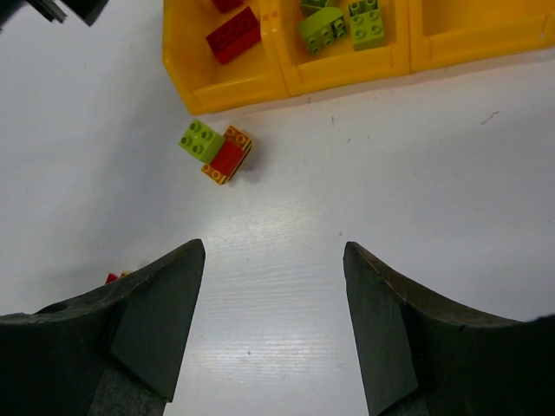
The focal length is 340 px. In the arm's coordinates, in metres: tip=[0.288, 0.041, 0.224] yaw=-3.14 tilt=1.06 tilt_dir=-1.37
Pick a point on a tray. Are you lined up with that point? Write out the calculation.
Tray: at (230, 97)
Where the gripper would land if it went straight down: (349, 254)
Error right in the image ≈ -0.115 m
Error up in the image ≈ 0.165 m
Image right, in the arm's axes = (cos(yaw), sin(yaw)) = (cos(-3.14), sin(-3.14)) = (-1.000, -0.002)
Image up, in the arm's axes = (-sin(yaw), cos(yaw)) = (0.002, -1.000)
Move = error right × image right + error up × image up = -0.115 × (-1.000, -0.002) + 0.165 × (0.002, -1.000) = (0.115, -0.165) m
Target = tip + move = (0.288, 0.041) + (0.115, -0.165) = (0.403, -0.124) m
Distance to move = √(0.115² + (-0.165)²) = 0.201 m
Lined up (within 0.02 m)? 0.201 ≥ 0.02, so no
